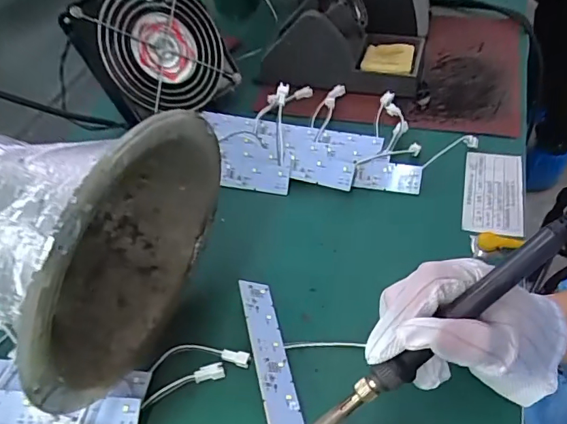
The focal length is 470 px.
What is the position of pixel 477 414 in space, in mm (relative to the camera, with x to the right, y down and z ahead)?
(123, 129, 271)

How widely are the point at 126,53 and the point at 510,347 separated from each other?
407mm

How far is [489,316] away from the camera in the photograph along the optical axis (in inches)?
9.00

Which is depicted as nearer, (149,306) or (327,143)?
(149,306)

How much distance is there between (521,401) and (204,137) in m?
0.255

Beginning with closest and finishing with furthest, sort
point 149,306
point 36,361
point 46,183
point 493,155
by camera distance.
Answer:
point 36,361 < point 46,183 < point 149,306 < point 493,155

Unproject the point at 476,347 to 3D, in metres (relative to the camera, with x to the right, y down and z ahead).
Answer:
(0.094, 0.066, 0.210)

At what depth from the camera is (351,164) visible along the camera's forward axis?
0.421 meters

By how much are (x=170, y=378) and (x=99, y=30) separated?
0.308m

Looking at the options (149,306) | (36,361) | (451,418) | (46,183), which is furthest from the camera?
(149,306)

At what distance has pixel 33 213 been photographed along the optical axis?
0.229 metres

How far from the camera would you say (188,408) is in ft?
0.994

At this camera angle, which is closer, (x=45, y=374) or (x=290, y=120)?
(x=45, y=374)

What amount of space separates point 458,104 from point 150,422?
1.355 ft

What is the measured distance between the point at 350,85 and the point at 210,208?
0.246m

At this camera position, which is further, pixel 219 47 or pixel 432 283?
pixel 219 47

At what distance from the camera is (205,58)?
500mm

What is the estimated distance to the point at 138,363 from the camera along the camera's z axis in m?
0.324

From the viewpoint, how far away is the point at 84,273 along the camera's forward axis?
33.2cm

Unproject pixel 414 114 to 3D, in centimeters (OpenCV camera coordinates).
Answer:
(13.7, -9.9, 48.5)

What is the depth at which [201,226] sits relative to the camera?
1.159ft

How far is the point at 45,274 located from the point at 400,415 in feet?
0.682

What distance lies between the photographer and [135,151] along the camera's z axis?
22.5cm
